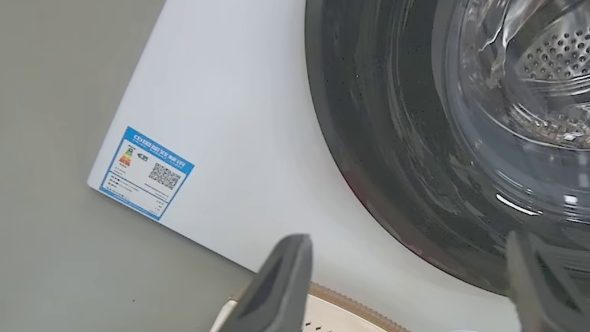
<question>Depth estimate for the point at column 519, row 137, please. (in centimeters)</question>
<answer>About 42.8 cm.</answer>
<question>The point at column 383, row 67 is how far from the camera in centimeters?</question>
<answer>About 39.9 cm.</answer>
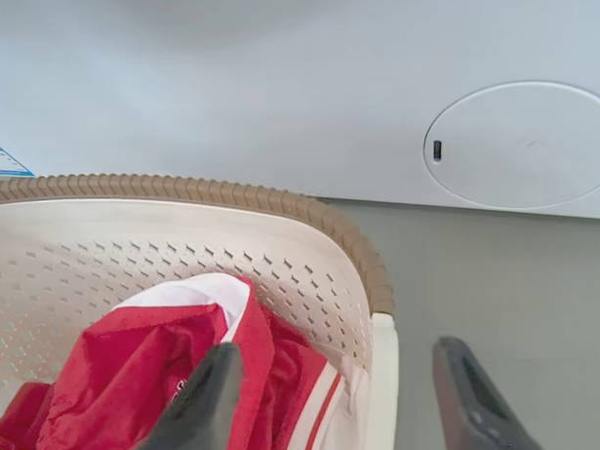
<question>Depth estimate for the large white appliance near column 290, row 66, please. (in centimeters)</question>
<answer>About 29.2 cm.</answer>
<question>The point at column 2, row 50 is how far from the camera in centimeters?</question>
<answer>About 32.8 cm.</answer>
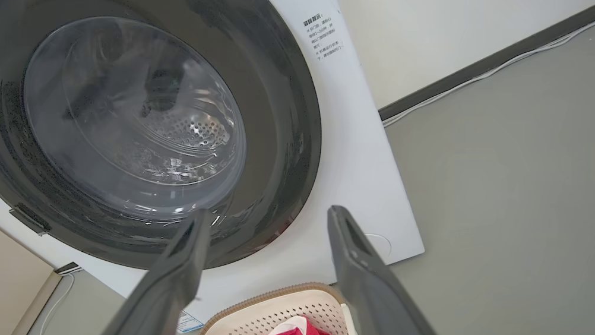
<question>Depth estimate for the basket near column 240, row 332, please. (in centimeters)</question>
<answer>About 52.2 cm.</answer>
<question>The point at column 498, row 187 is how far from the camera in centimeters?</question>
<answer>About 68.6 cm.</answer>
